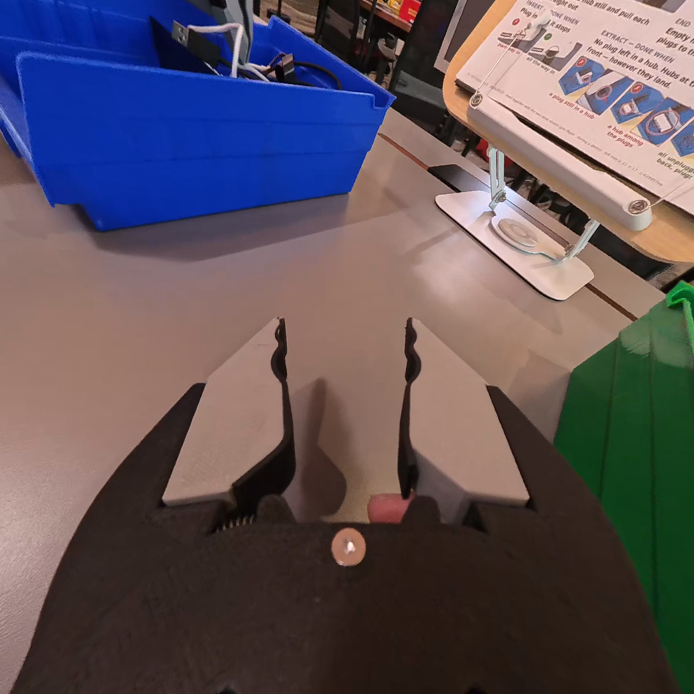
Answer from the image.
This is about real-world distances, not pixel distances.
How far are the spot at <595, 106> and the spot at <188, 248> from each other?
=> 15.2 in
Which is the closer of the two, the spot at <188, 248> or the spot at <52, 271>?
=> The spot at <52, 271>
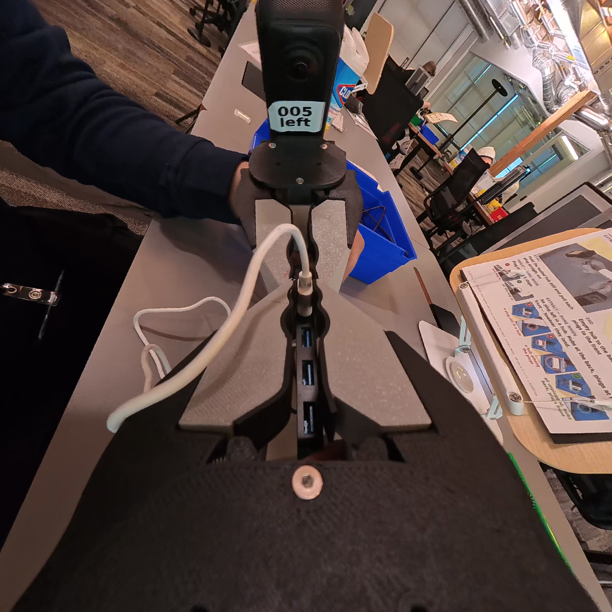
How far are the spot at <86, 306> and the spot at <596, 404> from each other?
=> 25.5 in
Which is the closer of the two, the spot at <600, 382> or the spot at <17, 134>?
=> The spot at <17, 134>
